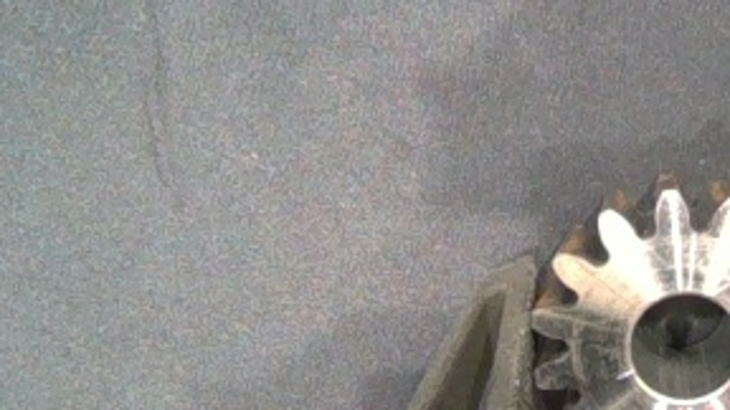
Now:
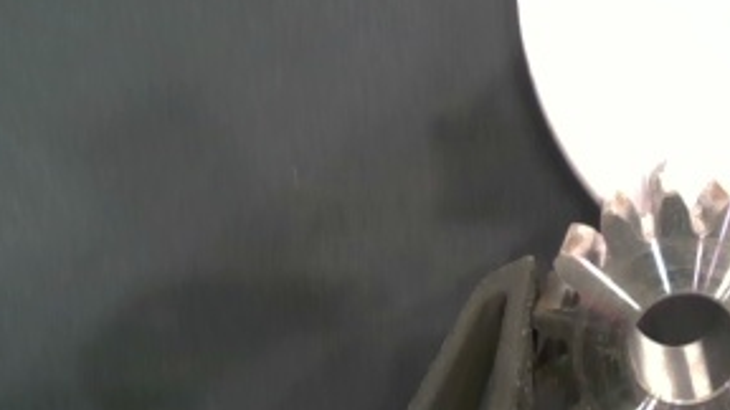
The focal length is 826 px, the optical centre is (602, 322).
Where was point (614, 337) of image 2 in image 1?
moved
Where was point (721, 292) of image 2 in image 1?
moved
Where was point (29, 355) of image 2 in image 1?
out of view
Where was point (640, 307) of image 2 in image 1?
moved
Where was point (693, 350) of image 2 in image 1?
moved
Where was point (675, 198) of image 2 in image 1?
moved
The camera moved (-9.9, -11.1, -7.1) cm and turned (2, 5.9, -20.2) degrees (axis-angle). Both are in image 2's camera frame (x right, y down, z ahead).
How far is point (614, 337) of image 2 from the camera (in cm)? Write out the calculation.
Same point in image 1: it moved, so can't triangulate
Depth by eye ≈ 11.2 cm
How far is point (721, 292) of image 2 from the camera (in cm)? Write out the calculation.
Same point in image 1: it moved, so can't triangulate
Depth by eye ≈ 10.9 cm
